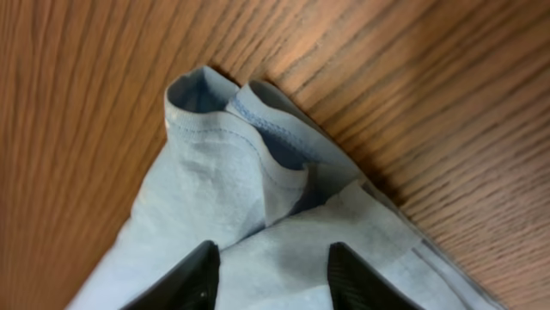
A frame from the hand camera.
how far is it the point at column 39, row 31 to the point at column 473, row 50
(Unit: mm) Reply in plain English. The distance separating the point at column 39, row 31 and the point at column 473, row 50 is roughly 211 millimeters.
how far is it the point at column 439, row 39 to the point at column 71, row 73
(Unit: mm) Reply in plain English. The distance separating the point at column 439, row 39 and the point at column 71, row 73 is roughly 186 millimeters.
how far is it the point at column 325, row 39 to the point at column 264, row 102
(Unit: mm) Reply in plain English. The distance separating the point at column 325, row 39 and the point at column 264, row 102 is roughly 34 millimeters.
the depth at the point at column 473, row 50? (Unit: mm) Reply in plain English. The point at column 473, row 50 has a depth from the camera of 96 millimeters.
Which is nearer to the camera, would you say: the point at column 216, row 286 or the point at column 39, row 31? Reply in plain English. Of the point at column 216, row 286 and the point at column 39, row 31, the one in front from the camera's view is the point at column 216, row 286.
